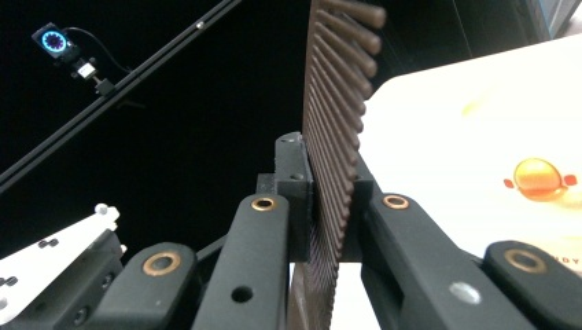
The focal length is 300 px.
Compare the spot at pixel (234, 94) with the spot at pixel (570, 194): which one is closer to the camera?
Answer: The spot at pixel (570, 194)
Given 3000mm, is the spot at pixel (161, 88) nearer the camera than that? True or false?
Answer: True
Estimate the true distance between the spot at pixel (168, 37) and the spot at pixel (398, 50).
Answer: About 959mm
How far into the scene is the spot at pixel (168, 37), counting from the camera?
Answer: About 1027mm
